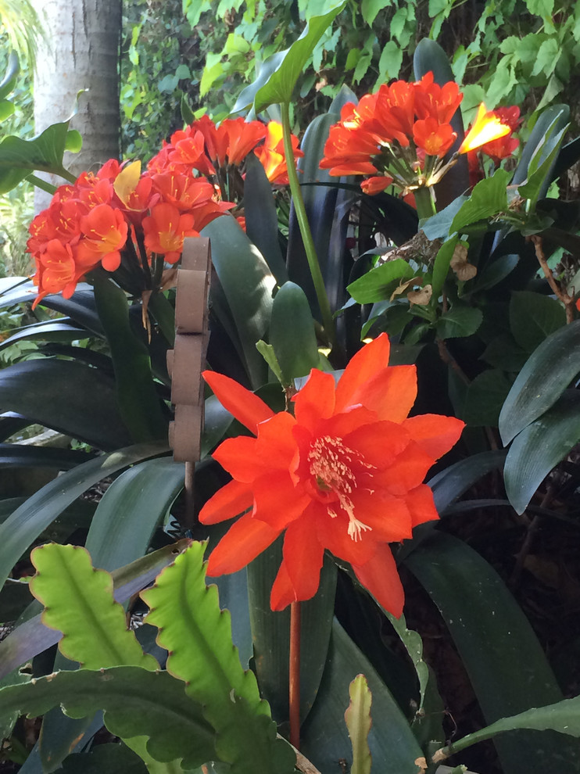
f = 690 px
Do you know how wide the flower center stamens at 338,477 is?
About 3.3 cm across.
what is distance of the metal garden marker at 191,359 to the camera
It's 45.5 cm away.
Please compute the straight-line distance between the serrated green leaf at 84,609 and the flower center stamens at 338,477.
Around 15.7 cm, point to point.
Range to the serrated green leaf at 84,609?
The serrated green leaf at 84,609 sits about 37.8 cm away.
